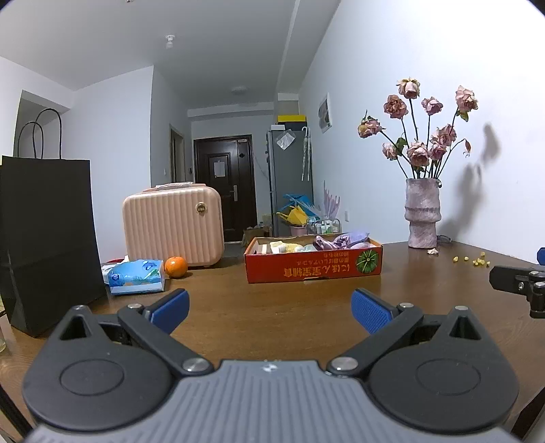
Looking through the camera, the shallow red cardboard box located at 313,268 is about 58.2 centimeters away.
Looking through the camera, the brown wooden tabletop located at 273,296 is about 51.1 centimeters away.
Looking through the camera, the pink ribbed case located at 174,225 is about 70.6 centimeters away.
